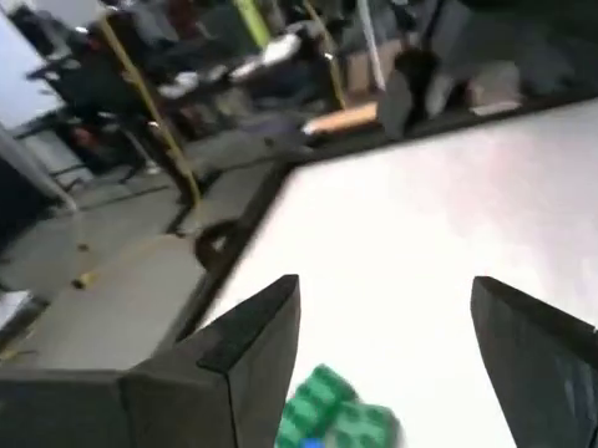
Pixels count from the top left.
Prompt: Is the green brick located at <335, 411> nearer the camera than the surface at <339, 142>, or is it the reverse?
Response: The green brick located at <335, 411>.

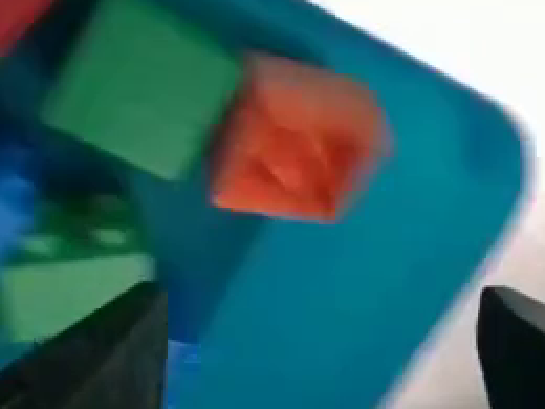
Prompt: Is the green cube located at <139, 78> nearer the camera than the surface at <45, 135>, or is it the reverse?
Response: The green cube located at <139, 78>.

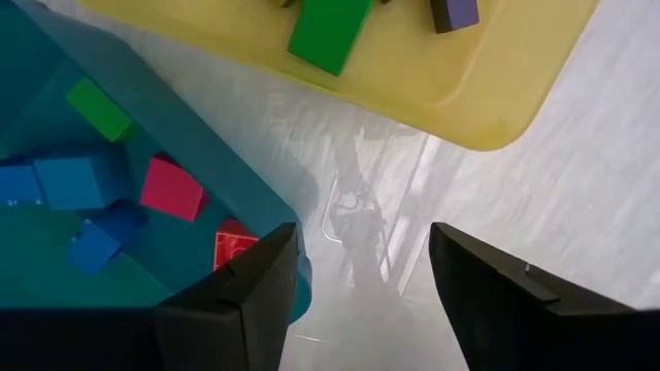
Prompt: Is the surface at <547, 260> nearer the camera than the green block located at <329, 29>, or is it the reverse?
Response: The green block located at <329, 29>.

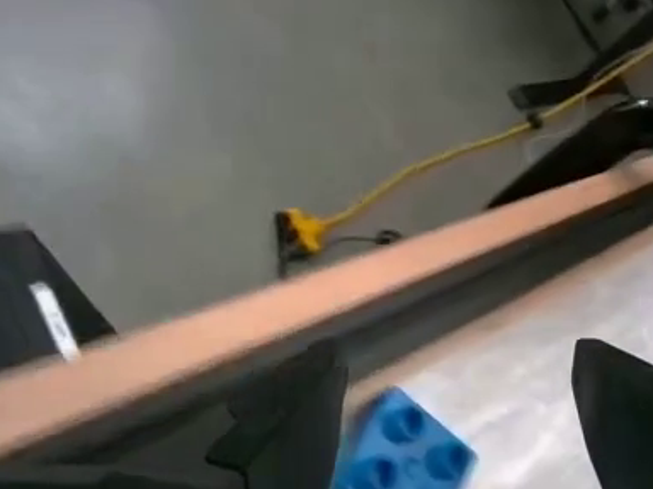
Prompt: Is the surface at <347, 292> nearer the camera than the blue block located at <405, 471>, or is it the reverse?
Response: The blue block located at <405, 471>.

